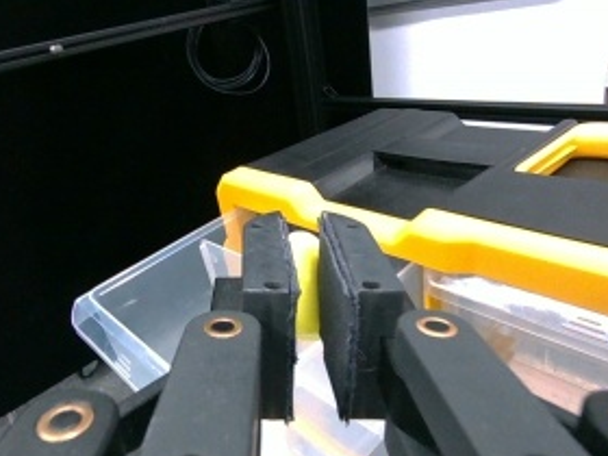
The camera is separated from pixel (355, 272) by 0.3ft.
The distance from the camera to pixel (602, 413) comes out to 0.2ft.
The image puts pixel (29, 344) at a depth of 4.0ft.
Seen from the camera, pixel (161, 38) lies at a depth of 3.9ft.
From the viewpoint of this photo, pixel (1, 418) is 4.0ft away.
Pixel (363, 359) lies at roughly 0.3ft from the camera.
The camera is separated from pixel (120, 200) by 4.1ft.
